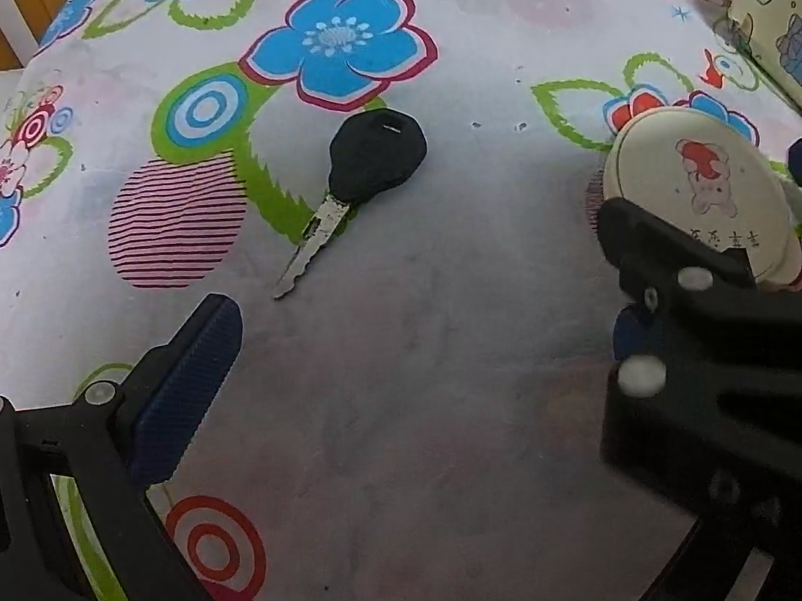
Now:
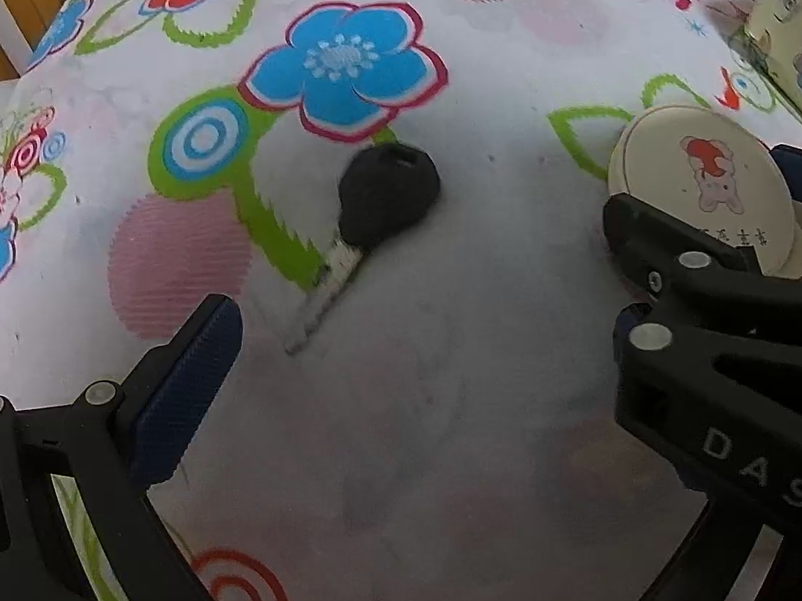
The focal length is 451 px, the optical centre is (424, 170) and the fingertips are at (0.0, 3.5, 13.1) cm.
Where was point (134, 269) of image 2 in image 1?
[134, 227]
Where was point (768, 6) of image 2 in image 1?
out of view
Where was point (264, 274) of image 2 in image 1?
[256, 227]
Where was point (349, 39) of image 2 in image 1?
[345, 21]
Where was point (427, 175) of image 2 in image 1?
[414, 139]
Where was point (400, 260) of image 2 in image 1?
[387, 214]
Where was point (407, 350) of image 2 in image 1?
[392, 297]
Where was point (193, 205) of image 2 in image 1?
[193, 168]
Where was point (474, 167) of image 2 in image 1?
[459, 132]
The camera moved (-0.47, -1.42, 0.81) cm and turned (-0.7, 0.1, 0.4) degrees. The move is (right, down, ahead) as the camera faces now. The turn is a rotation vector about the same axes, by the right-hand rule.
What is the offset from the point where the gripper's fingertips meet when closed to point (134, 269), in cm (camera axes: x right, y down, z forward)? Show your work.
In image 1: (134, 227)
Lens distortion: too large to triangulate
Depth ≈ 12.6 cm
Right of the camera ≈ -9.7 cm
Down from the camera ≈ 3.3 cm
From the fingertips = (right, down, depth) - fingertips = (-9.7, 3.3, 12.6) - (0.0, 3.5, 13.1) = (-9.7, -0.2, -0.5) cm
Would the fingertips close on that exact spot? no
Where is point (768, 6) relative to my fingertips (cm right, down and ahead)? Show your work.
In image 1: out of view, so can't triangulate
Depth ≈ 16.2 cm
Right of the camera ≈ 16.9 cm
Down from the camera ≈ -8.1 cm
From the fingertips = (right, down, depth) - fingertips = (16.9, -8.1, 16.2) - (0.0, 3.5, 13.1) = (16.9, -11.6, 3.1) cm
Would the fingertips close on that exact spot? no
